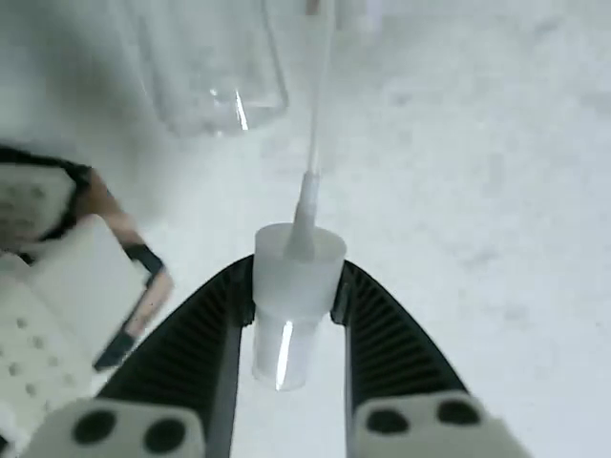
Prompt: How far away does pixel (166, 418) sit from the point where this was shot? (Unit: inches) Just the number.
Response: 2.9

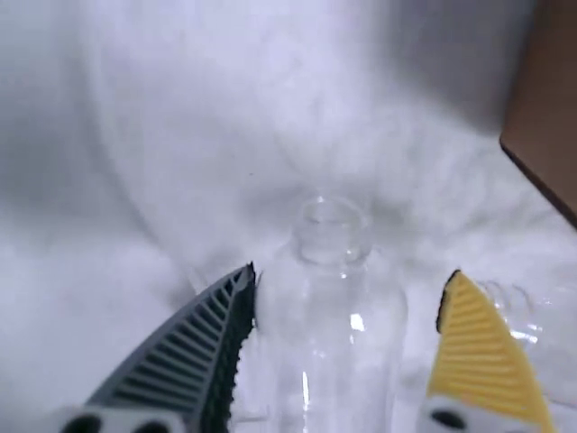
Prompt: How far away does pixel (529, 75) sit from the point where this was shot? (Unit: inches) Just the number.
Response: 3.8

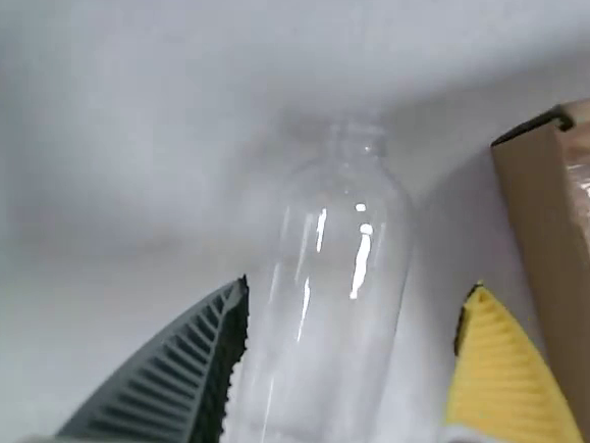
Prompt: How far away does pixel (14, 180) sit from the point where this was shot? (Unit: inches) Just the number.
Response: 6.8

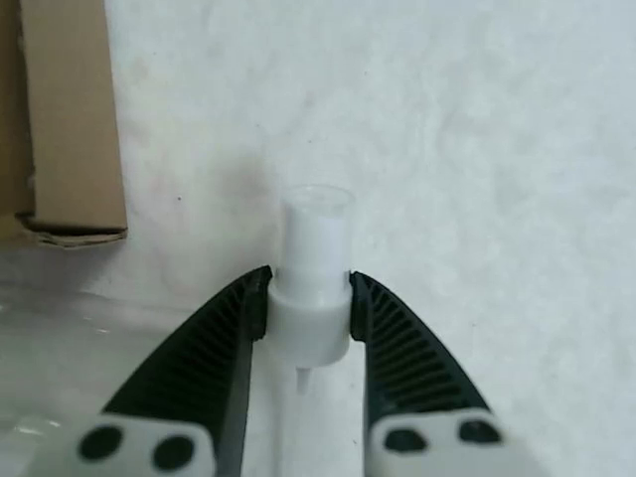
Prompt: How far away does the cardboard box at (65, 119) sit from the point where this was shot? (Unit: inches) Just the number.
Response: 4.7

